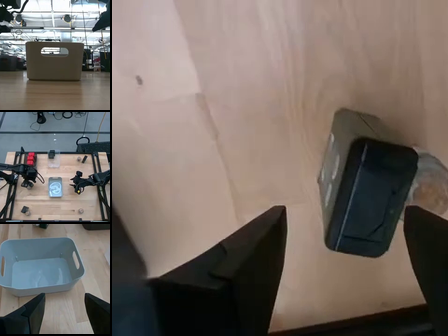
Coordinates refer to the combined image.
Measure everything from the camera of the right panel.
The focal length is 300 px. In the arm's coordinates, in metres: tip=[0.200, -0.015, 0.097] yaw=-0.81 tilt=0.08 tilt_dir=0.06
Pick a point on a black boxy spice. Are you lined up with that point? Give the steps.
Black boxy spice: at (366, 194)
Where the gripper would land: (337, 199)
Offset right in the picture ≈ 0.012 m
Offset up in the picture ≈ 0.002 m
Picture right, in the arm's axes = (cos(yaw), sin(yaw)) = (cos(-0.81), sin(-0.81)) = (0.689, -0.724)
Picture up, in the arm's axes = (-sin(yaw), cos(yaw)) = (0.724, 0.689)
Move = offset right * picture right + offset up * picture up = 0.012 * (0.689, -0.724) + 0.002 * (0.724, 0.689) = (0.010, -0.007) m
Target = tip + move = (0.200, -0.015) + (0.010, -0.007) = (0.210, -0.022) m
Distance to move = sqrt(0.010^2 + (-0.007)^2) = 0.012 m
Lined up (within 0.02 m)? 0.012 < 0.02, so yes
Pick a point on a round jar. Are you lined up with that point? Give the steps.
Round jar: at (433, 183)
Where the gripper would land: (337, 199)
Offset right in the picture ≈ 0.053 m
Offset up in the picture ≈ -0.002 m
Picture right, in the arm's axes = (cos(yaw), sin(yaw)) = (cos(-0.81), sin(-0.81)) = (0.689, -0.724)
Picture up, in the arm's axes = (-sin(yaw), cos(yaw)) = (0.724, 0.689)
Move = offset right * picture right + offset up * picture up = 0.053 * (0.689, -0.724) + (-0.002) * (0.724, 0.689) = (0.035, -0.040) m
Target = tip + move = (0.200, -0.015) + (0.035, -0.040) = (0.235, -0.055) m
Distance to move = sqrt(0.035^2 + (-0.040)^2) = 0.053 m
Lined up (within 0.02 m)? 0.053 >= 0.02, so no
